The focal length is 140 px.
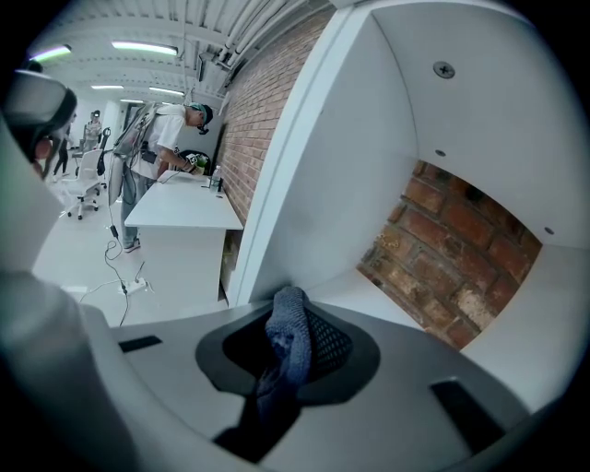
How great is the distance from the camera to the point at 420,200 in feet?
0.736

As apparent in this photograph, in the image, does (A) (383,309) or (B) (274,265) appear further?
(A) (383,309)

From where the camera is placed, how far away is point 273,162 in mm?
71

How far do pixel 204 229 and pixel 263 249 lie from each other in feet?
2.331

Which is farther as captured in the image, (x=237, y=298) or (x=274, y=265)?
(x=237, y=298)

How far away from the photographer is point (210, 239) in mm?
686

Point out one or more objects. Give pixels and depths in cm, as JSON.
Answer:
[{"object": "dark blue cloth", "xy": [286, 323], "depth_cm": 7.4}]

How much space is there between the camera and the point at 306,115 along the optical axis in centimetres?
5.3

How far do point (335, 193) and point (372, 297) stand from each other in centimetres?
20.0

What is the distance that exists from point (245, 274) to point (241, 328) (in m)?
0.045

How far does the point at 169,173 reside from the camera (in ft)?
3.510

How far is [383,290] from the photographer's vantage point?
283mm

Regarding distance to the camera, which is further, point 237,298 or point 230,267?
point 230,267

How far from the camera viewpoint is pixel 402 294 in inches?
9.84

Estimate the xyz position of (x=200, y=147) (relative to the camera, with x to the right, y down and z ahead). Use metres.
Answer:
(-1.182, -1.077, 1.411)

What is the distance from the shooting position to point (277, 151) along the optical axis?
0.223 feet

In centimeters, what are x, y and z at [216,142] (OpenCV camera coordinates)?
(-100.7, -117.5, 148.6)

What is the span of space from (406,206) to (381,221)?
126mm
